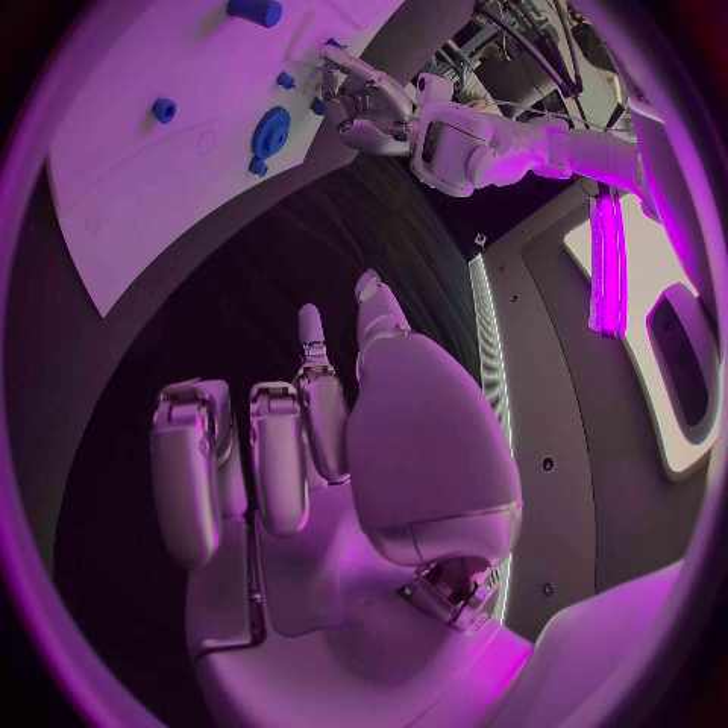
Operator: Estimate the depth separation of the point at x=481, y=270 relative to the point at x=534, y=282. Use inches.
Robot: 35
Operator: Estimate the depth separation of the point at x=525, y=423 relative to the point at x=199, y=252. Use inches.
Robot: 35
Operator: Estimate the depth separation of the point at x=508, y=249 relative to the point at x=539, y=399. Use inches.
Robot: 40
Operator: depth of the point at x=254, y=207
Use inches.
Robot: 12
